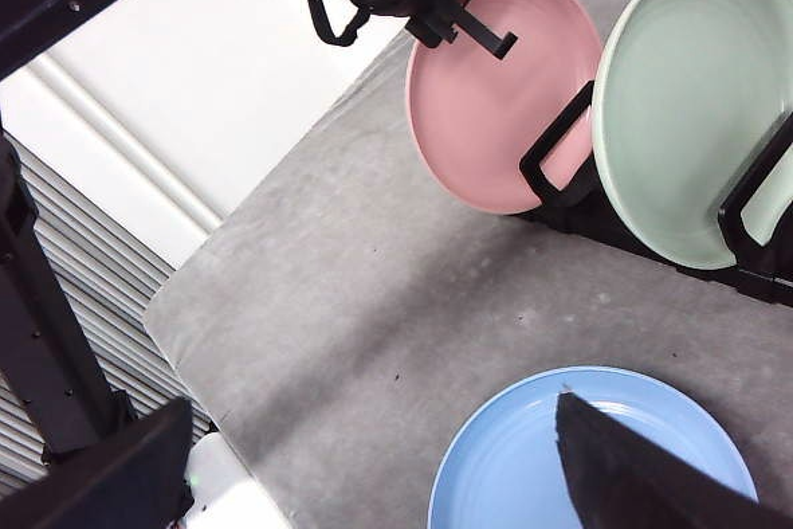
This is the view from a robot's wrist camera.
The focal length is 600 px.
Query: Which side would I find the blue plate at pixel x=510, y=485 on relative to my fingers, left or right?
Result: The blue plate at pixel x=510, y=485? right.
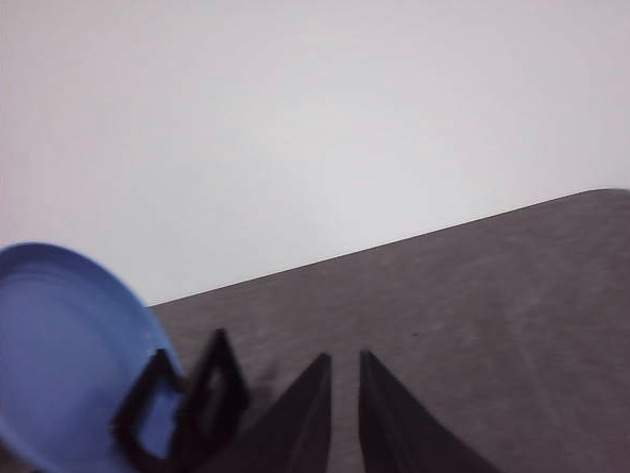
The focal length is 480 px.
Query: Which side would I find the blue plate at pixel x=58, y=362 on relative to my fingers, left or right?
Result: The blue plate at pixel x=58, y=362? left.
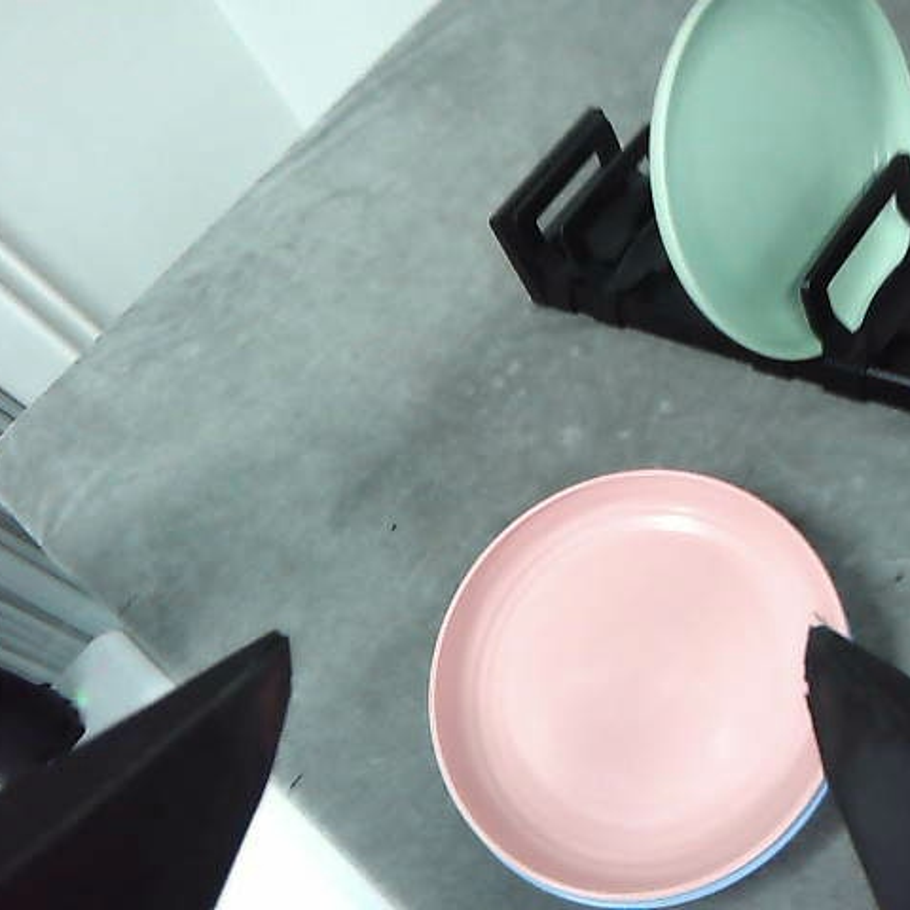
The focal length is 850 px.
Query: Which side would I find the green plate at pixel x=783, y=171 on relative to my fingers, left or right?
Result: The green plate at pixel x=783, y=171? right.
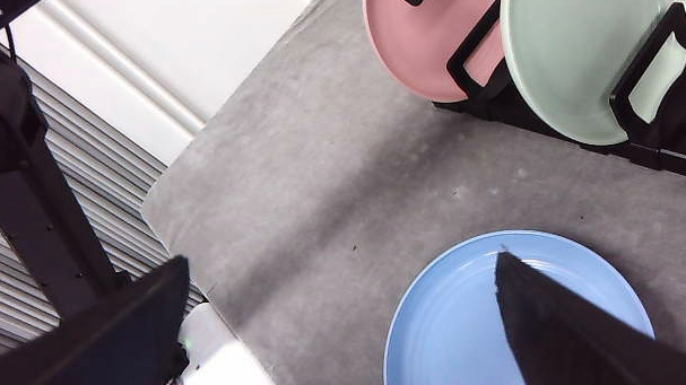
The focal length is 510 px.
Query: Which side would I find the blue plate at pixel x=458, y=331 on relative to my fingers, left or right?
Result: The blue plate at pixel x=458, y=331? right.
